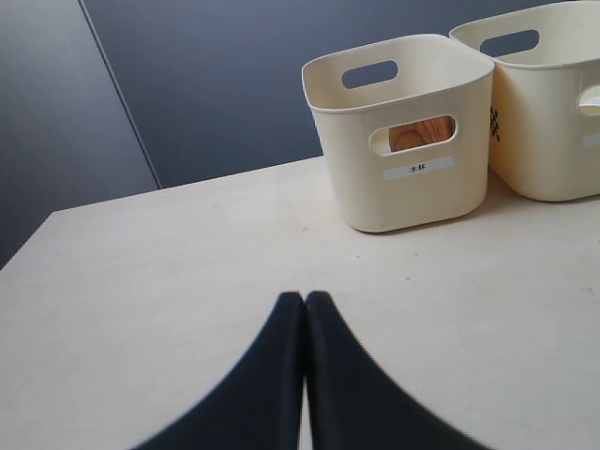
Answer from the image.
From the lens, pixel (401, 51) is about 63 cm away.
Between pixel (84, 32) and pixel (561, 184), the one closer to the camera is pixel (561, 184).
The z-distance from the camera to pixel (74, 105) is 101 cm.
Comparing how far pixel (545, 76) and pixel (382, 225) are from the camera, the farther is pixel (382, 225).
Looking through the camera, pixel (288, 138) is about 107 cm away.
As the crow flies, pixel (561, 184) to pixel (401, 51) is 27 cm.
